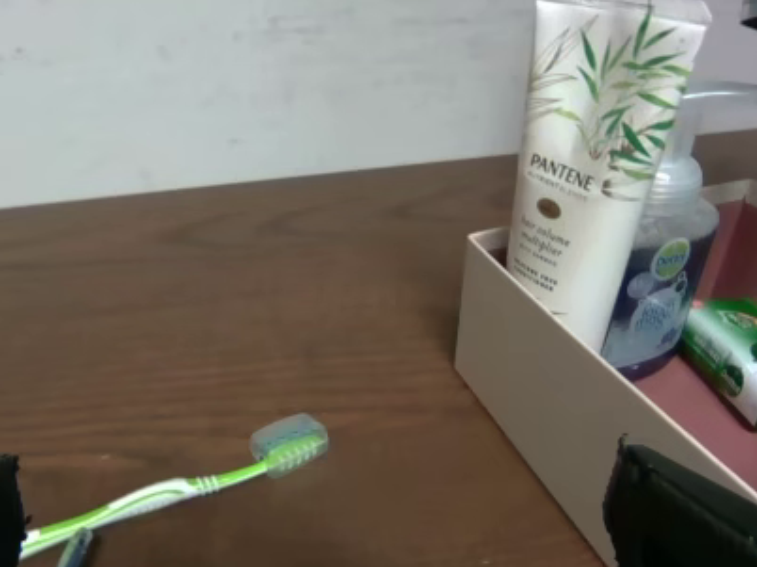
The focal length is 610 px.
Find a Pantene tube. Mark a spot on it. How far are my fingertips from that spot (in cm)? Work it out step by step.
Where the fingertips would meet: pixel (297, 482), depth ≈ 9.5 cm
Pantene tube: pixel (618, 40), depth ≈ 24.4 cm
Forward = object depth - fingertip depth = 24.4 - 9.5 = 14.9 cm
Right of the fingertips ≈ 12.8 cm
Down from the fingertips ≈ -12.4 cm
Straight-line distance = sqrt(forward^2 + right^2 + down^2) = sqrt(14.9^2 + 12.8^2 + (-12.4)^2) = 23.2 cm
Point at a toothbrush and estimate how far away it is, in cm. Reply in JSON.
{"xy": [290, 441], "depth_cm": 31.7}
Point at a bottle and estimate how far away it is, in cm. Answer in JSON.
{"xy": [680, 217], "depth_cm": 30.3}
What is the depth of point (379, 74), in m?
0.59
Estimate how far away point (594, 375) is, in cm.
24.8
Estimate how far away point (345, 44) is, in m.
0.57
